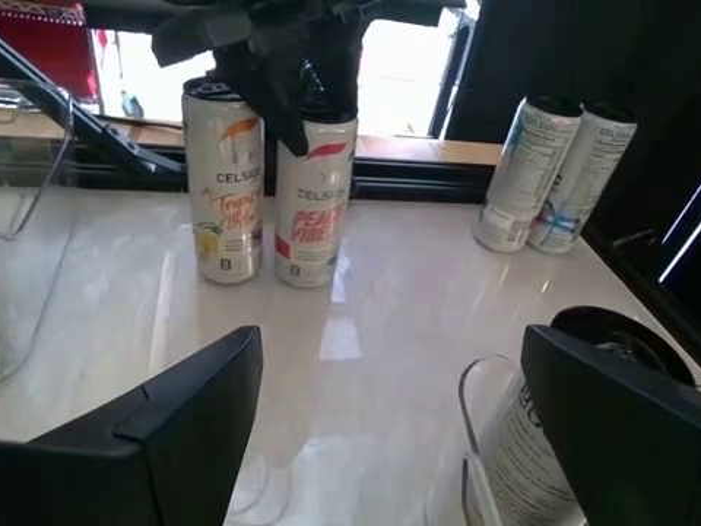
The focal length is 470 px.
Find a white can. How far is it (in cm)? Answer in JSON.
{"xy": [609, 124], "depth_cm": 42.9}
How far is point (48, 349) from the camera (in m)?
0.326
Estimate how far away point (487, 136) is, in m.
0.818
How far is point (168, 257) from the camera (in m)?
0.417
